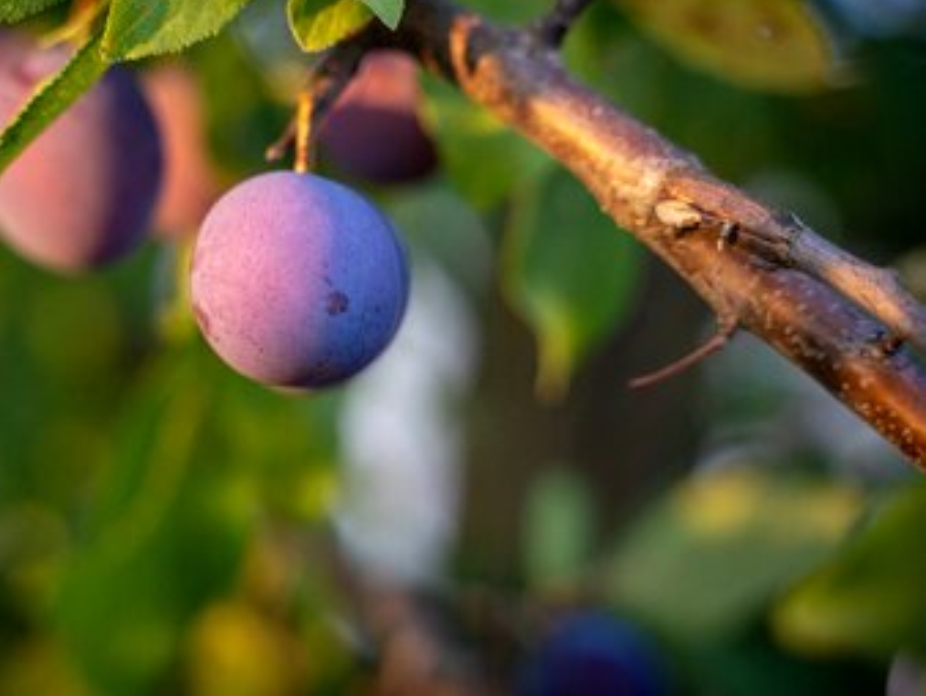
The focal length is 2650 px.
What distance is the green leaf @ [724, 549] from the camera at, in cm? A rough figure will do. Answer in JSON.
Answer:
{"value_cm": 73}
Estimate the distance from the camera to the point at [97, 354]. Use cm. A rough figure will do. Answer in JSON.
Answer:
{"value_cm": 90}
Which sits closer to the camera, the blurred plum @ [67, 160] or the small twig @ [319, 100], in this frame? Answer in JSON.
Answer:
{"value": "small twig"}
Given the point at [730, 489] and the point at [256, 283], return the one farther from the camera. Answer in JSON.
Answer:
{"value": "point at [730, 489]"}
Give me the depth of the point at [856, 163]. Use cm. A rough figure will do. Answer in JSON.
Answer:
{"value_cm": 75}
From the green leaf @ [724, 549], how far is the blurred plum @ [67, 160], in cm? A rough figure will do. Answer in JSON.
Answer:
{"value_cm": 30}
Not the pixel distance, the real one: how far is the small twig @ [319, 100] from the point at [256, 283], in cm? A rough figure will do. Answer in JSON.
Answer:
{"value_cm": 4}
